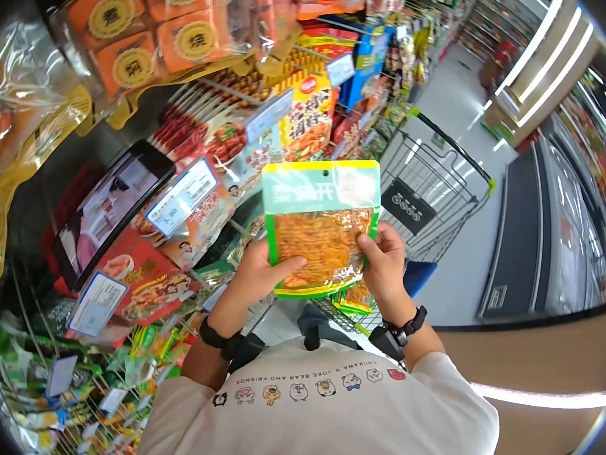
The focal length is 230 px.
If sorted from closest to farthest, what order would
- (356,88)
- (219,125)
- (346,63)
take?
(219,125)
(346,63)
(356,88)

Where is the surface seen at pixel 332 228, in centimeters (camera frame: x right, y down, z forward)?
(3.7, 0.1, 29.2)

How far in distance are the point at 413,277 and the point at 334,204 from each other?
601 mm

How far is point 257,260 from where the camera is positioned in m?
0.293

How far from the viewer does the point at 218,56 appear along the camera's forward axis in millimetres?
170

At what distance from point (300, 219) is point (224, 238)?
0.411m

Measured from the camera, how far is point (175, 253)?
32.5 cm

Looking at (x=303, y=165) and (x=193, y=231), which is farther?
(x=193, y=231)

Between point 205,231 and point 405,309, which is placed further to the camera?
point 205,231

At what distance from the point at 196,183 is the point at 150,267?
0.527 feet

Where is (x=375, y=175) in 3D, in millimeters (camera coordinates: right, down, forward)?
(89, -64, 274)

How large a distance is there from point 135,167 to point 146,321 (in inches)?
12.83

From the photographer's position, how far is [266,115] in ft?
0.781

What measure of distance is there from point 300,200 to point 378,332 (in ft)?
0.771

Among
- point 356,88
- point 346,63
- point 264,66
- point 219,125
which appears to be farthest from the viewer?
point 356,88

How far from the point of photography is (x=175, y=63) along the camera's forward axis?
0.484 feet

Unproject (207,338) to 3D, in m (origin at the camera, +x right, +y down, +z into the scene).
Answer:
(-0.138, 0.162, 0.293)

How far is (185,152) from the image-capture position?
0.252 meters

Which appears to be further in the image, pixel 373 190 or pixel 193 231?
pixel 193 231

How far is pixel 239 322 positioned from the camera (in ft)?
0.998

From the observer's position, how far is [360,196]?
0.280 m

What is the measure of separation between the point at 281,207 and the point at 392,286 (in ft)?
0.624

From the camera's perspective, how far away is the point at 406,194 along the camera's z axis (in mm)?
933
